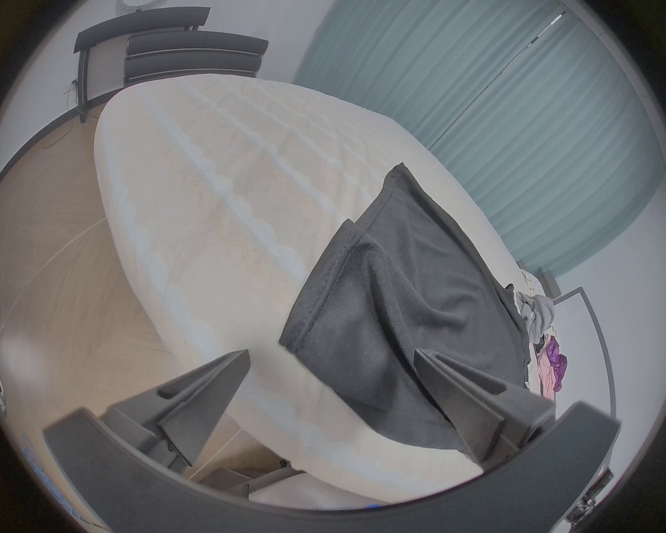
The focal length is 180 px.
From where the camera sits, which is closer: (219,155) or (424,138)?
(219,155)

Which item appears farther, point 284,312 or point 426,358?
point 284,312

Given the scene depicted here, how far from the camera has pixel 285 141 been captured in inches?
7.86

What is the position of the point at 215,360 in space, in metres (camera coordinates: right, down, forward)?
(-0.054, 0.043, 0.068)

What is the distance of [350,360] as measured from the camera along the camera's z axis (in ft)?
0.34

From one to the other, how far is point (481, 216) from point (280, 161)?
42.45 inches

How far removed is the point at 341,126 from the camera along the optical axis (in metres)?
0.33

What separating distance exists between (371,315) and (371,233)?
8.7cm

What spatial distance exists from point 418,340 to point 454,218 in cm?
40.5

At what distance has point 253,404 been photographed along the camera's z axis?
8.1 centimetres

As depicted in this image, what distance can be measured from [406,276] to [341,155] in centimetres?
20.6

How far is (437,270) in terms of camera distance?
0.21 meters

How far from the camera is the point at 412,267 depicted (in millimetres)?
181

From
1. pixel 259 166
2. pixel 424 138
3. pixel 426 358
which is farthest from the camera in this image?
pixel 424 138

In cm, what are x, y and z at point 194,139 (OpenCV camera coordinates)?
(-14.4, -13.2, 13.2)

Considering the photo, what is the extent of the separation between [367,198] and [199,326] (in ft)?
0.72

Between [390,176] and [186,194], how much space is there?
11.70 inches

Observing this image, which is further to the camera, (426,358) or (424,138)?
(424,138)

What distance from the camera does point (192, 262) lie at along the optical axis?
0.10 metres

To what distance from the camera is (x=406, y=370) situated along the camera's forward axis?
117 millimetres

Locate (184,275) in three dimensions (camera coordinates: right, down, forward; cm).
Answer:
(-9.1, 0.5, 9.1)

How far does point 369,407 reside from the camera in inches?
3.77

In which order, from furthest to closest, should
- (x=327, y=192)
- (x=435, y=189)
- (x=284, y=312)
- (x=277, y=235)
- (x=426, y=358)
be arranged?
(x=435, y=189)
(x=327, y=192)
(x=277, y=235)
(x=284, y=312)
(x=426, y=358)
